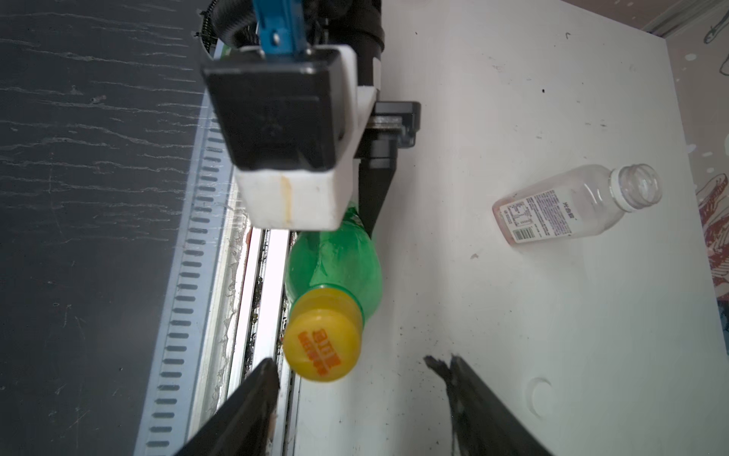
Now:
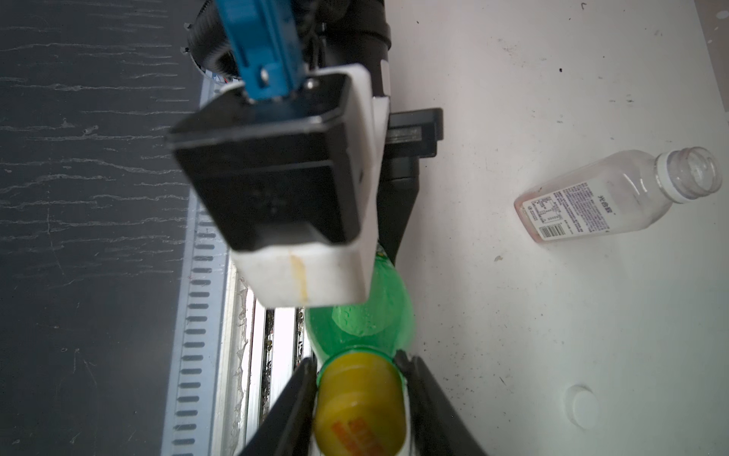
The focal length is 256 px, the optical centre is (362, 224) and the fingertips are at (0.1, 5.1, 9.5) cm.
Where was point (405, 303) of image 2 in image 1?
[375, 262]
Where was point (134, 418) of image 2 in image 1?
[120, 374]
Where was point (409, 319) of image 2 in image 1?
[378, 279]
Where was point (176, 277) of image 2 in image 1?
[171, 246]
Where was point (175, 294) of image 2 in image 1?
[169, 261]
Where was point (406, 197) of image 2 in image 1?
[384, 178]
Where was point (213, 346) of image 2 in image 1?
[201, 314]
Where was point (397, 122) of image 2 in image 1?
[381, 110]
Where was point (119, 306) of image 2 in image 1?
[113, 267]
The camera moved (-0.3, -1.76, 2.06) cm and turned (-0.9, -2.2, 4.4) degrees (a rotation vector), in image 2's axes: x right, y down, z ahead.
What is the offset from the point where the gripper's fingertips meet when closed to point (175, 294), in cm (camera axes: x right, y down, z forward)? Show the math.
In image 1: (169, 261)
Lens distortion: small, but non-square pixels can throw off triangulation
Depth by eye ~ 24.8 cm
Right of the camera ~ -18.1 cm
Down from the camera ~ 6.3 cm
From the fingertips = (right, down, depth) - fingertips = (-18.1, 6.3, 24.8) - (0.1, 5.1, 9.5) = (-18.2, 1.2, 15.3) cm
Is that point where the fingertips would close? no
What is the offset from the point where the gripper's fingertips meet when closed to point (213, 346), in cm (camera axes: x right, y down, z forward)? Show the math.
In image 1: (201, 314)
Lens distortion: small
With the camera's turn undone = (201, 314) rotated by (0.9, 2.2, -4.4) degrees = (222, 319)
Parallax in y = 319 - 346 = -27 px
Pixels from centre = 319 - 224 = 95 px
Depth = (focal length * move down - pixels from centre * move ahead) / parallax = (256 * (-1.76) - 95 * 2.06) / (-27) = (-450.56 - 195.7) / (-27) = -646.26 / (-27) = 23.9 cm
Right of the camera ~ -13.9 cm
Down from the camera ~ 10.7 cm
From the fingertips = (right, down, depth) - fingertips = (-13.9, 10.7, 23.9) - (0.1, 5.1, 9.5) = (-14.0, 5.6, 14.4) cm
Is that point where the fingertips would close? no
